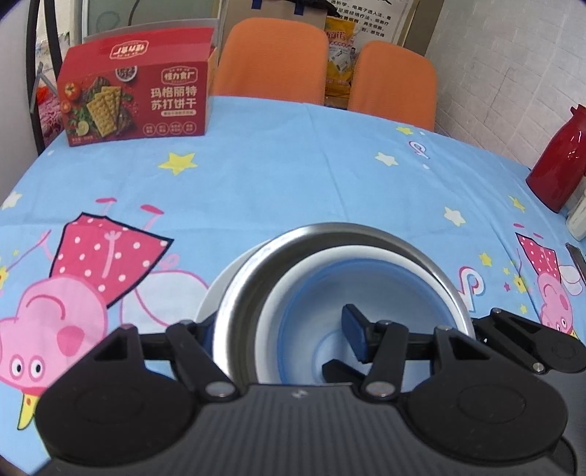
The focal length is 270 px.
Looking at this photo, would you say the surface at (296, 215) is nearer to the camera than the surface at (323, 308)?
No.
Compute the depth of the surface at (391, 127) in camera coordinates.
~474 millimeters.
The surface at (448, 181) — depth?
~384 millimeters.
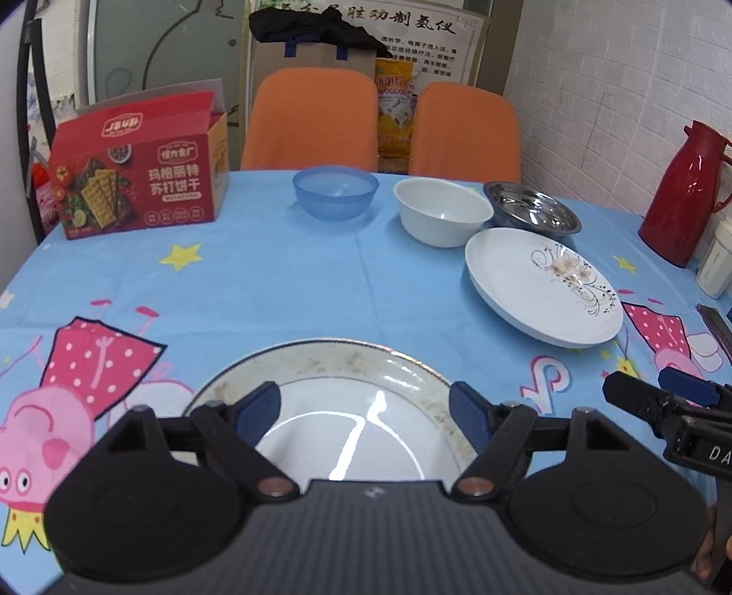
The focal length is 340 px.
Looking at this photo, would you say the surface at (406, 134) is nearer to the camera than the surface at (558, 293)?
No.
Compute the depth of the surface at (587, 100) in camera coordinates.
~724 millimeters.
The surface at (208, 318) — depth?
~248 millimeters.
